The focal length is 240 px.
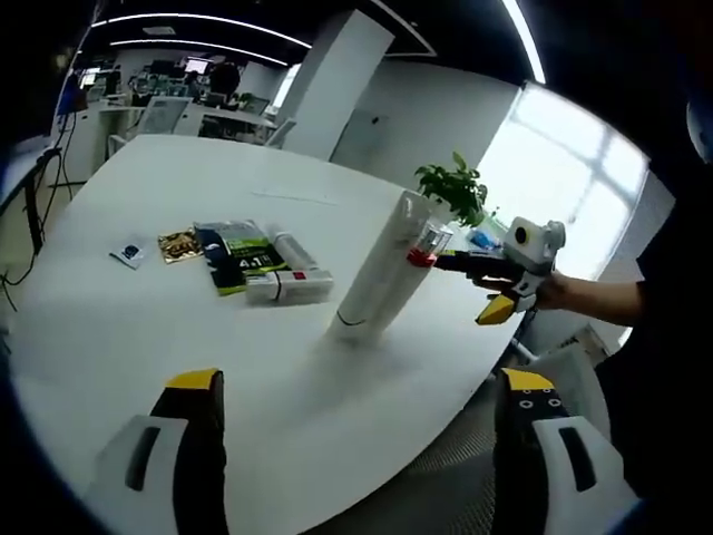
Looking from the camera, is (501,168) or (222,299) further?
(501,168)

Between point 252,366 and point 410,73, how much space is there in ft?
13.20

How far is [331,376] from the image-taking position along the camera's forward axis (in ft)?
0.76

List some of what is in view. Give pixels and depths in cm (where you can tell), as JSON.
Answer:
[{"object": "desk", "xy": [134, 334]}, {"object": "packets", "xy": [240, 259], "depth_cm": 30.2}]

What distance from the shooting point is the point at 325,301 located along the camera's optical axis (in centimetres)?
32.5

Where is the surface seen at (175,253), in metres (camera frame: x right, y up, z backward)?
(-0.253, 0.019, -0.249)

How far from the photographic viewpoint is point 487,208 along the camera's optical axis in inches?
89.98

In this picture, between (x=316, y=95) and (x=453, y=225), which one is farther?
(x=316, y=95)

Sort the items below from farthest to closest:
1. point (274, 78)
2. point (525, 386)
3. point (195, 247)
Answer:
point (274, 78) > point (195, 247) > point (525, 386)

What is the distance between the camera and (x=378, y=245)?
212 mm

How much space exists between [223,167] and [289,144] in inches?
96.62

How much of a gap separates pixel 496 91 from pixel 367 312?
320.2 centimetres

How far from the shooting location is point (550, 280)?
0.843ft

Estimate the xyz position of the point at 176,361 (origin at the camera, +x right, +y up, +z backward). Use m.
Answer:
(-0.172, -0.088, -0.156)

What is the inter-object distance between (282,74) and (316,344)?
21.133 feet

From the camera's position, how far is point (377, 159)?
10.457 feet

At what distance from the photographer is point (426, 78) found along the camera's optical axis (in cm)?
249.8

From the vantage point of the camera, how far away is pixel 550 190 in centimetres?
174.0
